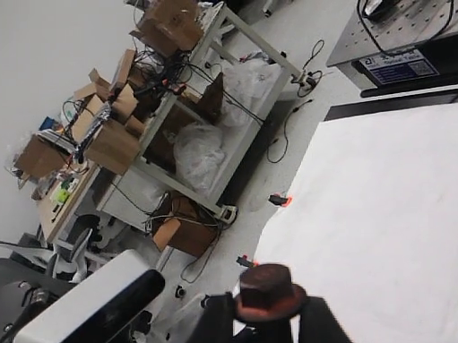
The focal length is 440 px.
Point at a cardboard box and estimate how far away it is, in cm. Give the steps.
Location: (39, 158)
Endpoints: (31, 175), (51, 146)
Size in pixels = sqrt((51 - 31)**2 + (175 - 146)**2) = 35 px
Physical size ~ 27.9 cm
Depth = focal length * physical size / size in pixels = 440 * 27.9 / 35 = 350.7 cm
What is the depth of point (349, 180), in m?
0.664
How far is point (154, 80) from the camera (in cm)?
254.7
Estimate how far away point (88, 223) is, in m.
3.339
